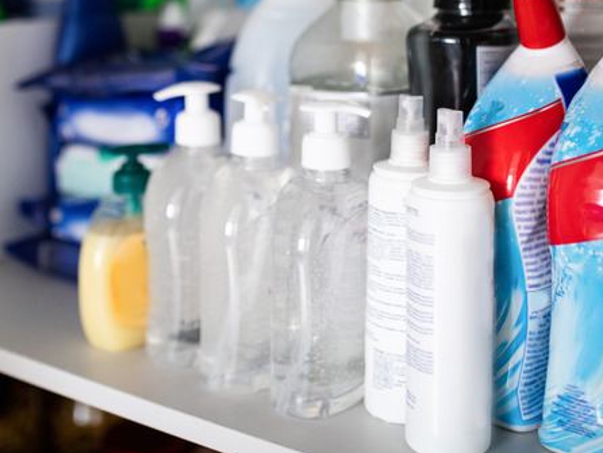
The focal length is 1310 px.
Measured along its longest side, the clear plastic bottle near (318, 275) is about 20.6 cm.
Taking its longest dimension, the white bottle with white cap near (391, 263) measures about 20.3 cm.
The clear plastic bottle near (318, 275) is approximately 6.0 cm in width.
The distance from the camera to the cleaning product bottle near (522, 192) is 79.7 cm.
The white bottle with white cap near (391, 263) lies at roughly 82.5 cm from the camera.
